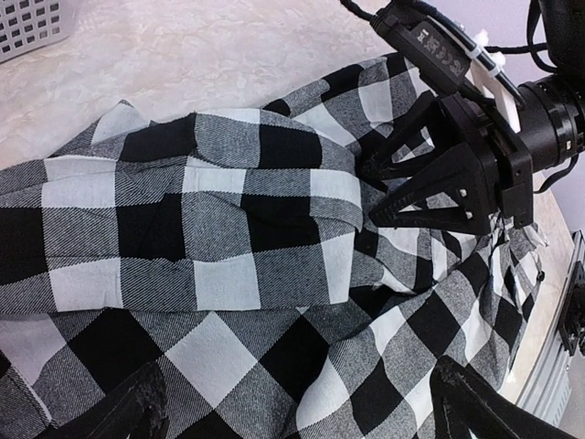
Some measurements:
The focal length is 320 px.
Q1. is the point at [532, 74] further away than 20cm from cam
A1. Yes

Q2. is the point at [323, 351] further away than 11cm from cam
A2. Yes

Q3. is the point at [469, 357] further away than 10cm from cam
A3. Yes

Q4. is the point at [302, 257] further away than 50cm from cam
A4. No

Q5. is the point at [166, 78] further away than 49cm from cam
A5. No

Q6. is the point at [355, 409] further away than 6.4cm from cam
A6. Yes

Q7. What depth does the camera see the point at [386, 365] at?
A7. It's 18.0cm away.

